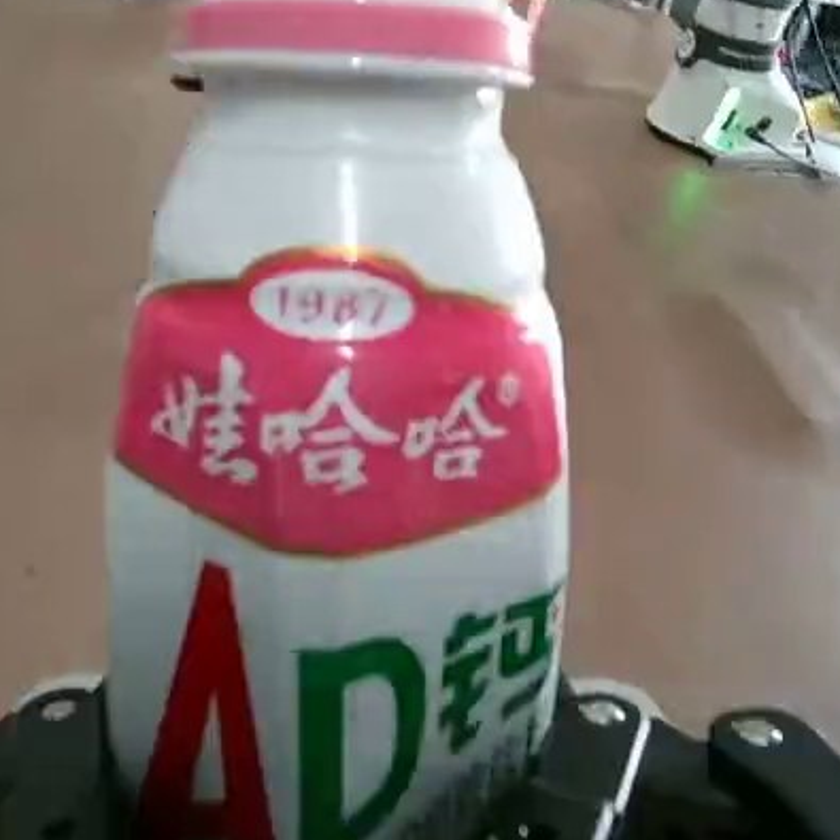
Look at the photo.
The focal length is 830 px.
Is the red label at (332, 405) narrow enough to fit between gripper fingers that open to 10 mm? Answer in JSON.
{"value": false}
Tell me the move, in the camera's own directions (left/right, up/down, forward/back), that brings the red label at (332, 405) to where the bottle at (337, 473) is. (in mm) Count right and up and forward as positive. Answer in JSON.
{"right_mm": 0, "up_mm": -6, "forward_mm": 1}
